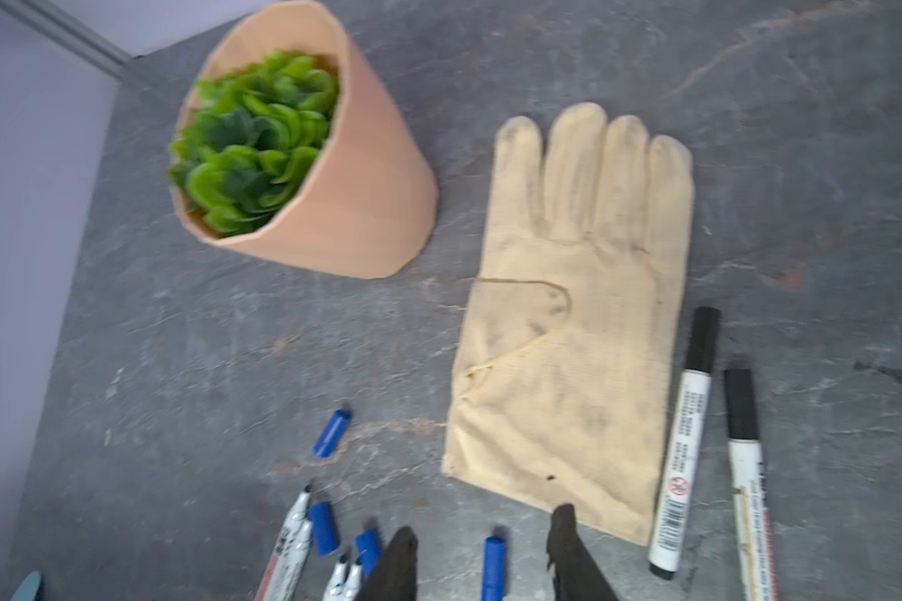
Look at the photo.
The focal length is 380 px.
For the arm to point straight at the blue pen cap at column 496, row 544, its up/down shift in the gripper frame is 0.130 m down.
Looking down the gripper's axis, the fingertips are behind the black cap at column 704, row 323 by 0.126 m.
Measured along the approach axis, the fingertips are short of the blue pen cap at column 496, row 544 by 0.093 m.
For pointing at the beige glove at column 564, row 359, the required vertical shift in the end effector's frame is down.
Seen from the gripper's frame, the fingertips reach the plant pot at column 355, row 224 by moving 0.073 m to the left, 0.038 m up and 0.165 m forward.
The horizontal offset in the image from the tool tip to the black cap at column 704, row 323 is 0.122 m to the right.
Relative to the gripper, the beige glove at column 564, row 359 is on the right.
